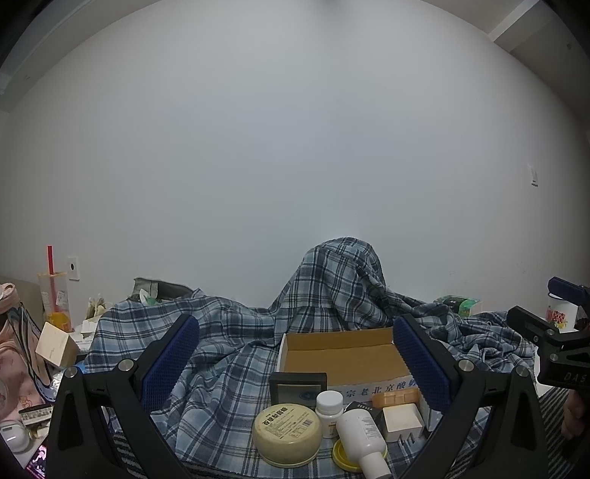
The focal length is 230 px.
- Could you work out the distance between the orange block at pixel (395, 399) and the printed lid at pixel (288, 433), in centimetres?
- Around 14.7 cm, point to point.
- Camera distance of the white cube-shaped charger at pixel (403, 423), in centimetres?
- The camera is 18.0 cm from the white cube-shaped charger at pixel (403, 423).
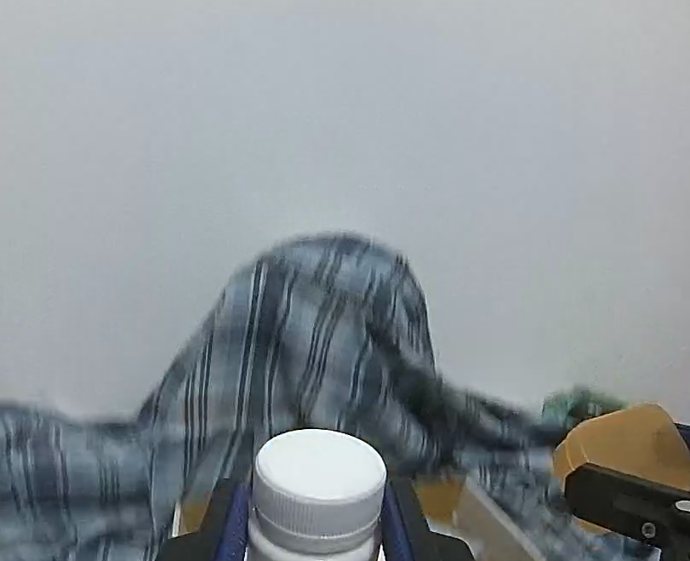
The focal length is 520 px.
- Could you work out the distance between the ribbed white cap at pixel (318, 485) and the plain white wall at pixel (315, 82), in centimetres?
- Around 49.4 cm, point to point.
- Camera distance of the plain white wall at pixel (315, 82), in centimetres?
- The camera is 52.8 cm from the plain white wall at pixel (315, 82).
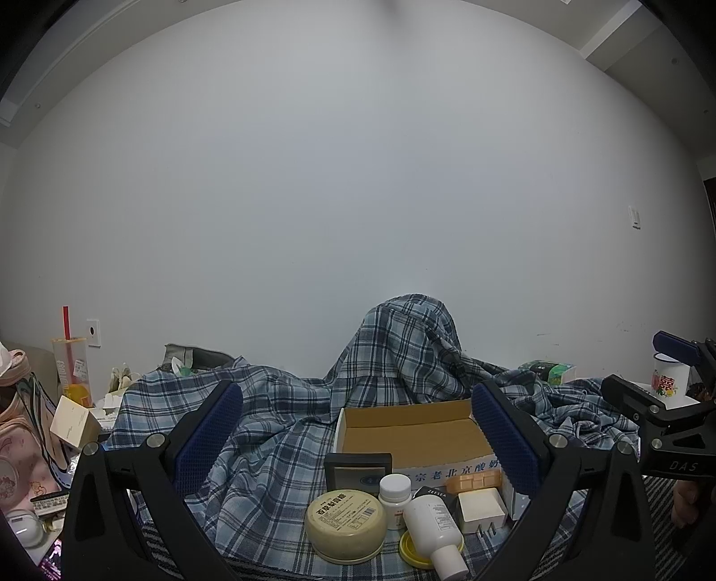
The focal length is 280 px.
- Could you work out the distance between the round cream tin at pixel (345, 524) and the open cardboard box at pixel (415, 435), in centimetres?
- Around 26.7 cm, point to point.
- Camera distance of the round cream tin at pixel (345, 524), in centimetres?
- The camera is 17.0 cm from the round cream tin at pixel (345, 524).
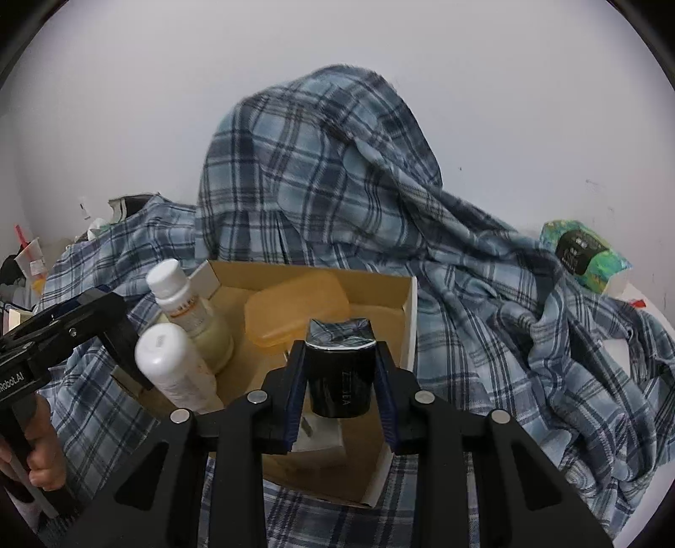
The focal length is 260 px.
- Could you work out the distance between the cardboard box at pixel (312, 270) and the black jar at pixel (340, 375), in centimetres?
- Around 15.2 cm, point to point.
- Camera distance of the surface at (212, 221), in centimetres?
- The camera is 26.4 cm from the surface at (212, 221).
